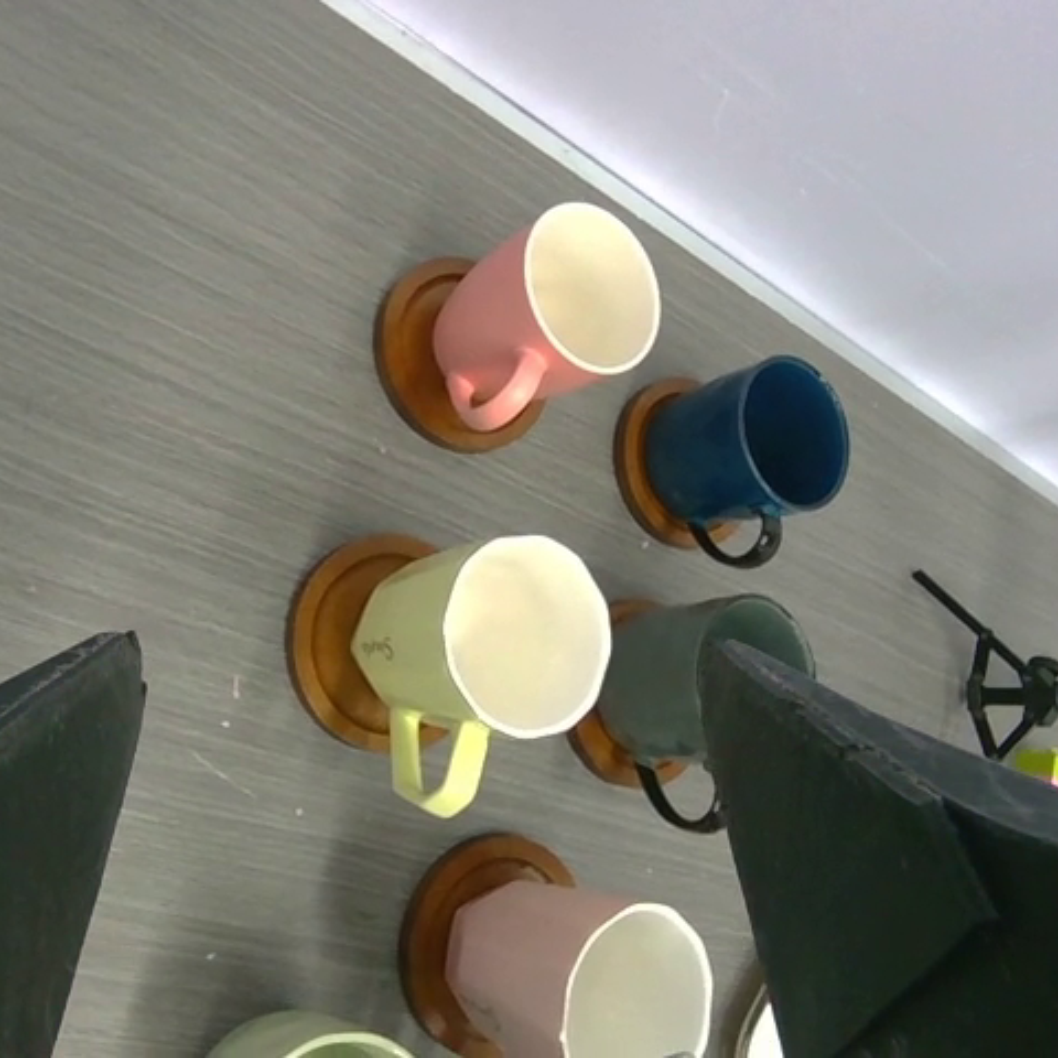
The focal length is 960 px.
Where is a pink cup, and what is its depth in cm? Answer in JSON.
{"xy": [607, 1003], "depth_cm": 44.1}
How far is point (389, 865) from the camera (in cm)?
47.3
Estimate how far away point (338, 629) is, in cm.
46.6
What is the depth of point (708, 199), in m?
0.638
